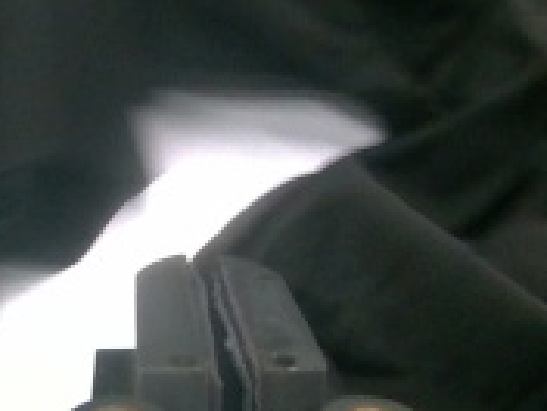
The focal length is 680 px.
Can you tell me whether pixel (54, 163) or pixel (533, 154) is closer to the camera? pixel (54, 163)
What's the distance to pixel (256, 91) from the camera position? 0.192 m
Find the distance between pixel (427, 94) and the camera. 0.201 m
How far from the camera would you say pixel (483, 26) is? 0.210 m
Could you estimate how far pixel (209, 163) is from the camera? 0.174 m
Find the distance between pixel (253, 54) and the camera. 0.191 m
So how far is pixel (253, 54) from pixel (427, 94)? 0.049 m
